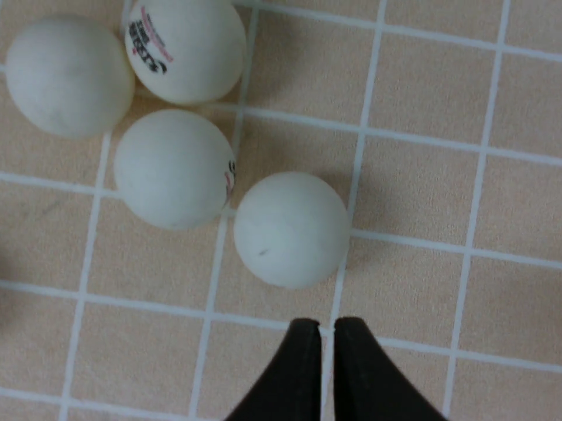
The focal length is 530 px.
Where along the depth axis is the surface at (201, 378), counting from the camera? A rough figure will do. 20 centimetres
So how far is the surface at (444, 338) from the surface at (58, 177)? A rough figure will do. 16 centimetres
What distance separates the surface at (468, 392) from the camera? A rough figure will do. 20 centimetres
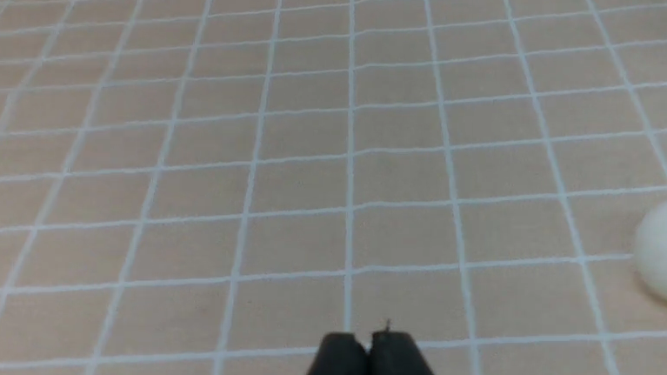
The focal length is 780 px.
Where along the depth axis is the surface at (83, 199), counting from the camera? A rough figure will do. 37 centimetres
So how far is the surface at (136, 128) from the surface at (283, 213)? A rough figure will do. 11 centimetres
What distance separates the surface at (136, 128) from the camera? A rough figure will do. 41 centimetres
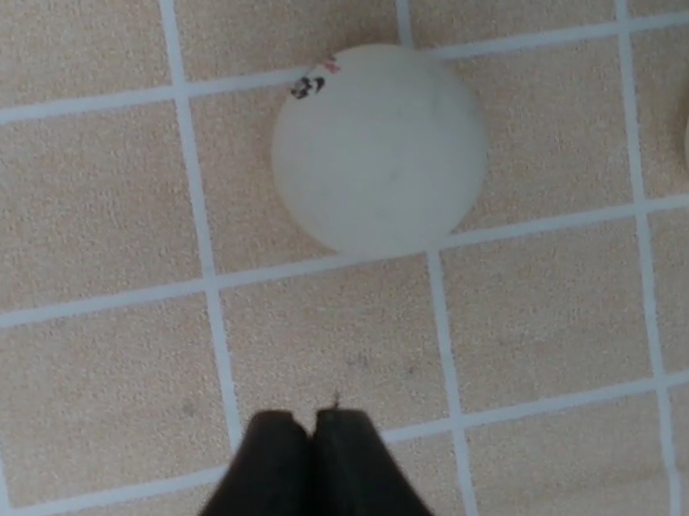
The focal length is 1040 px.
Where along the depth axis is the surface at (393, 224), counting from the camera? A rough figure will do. 18 centimetres
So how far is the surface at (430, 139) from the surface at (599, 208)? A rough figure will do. 6 centimetres
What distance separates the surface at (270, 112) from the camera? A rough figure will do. 21 centimetres
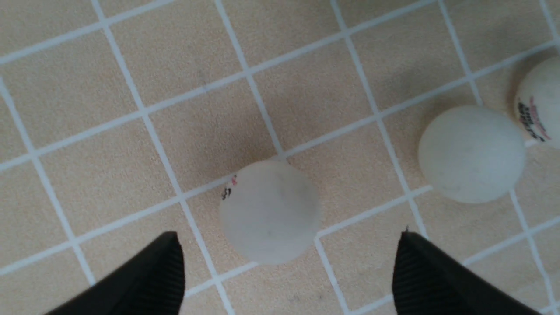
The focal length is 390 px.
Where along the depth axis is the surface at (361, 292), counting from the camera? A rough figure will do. 18 centimetres
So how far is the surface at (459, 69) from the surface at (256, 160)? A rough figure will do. 10 centimetres
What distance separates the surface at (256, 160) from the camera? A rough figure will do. 17 centimetres
